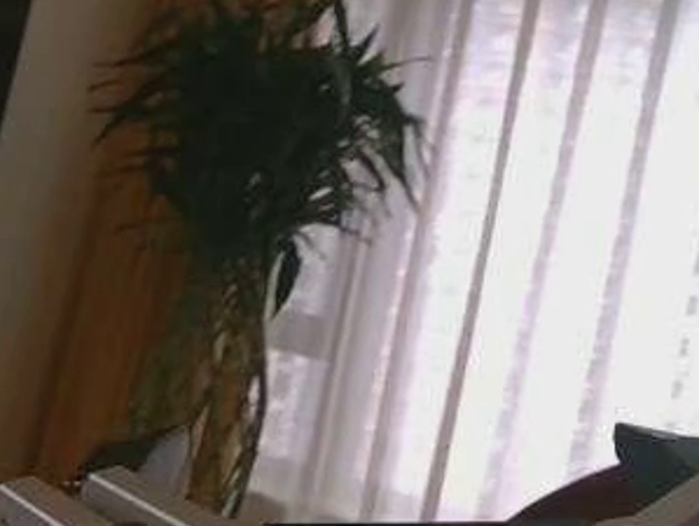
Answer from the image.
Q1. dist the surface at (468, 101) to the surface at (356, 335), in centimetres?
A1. About 74.5 cm.

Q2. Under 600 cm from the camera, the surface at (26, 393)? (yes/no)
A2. Yes.

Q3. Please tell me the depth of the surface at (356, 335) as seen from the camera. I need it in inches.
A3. The depth is 104.4 in.

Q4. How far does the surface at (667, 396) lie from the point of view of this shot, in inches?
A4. Approximately 93.9 in.

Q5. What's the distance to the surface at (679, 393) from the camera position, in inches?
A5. Roughly 93.6 in.

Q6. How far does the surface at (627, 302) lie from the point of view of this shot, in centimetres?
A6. It's about 244.1 cm away.

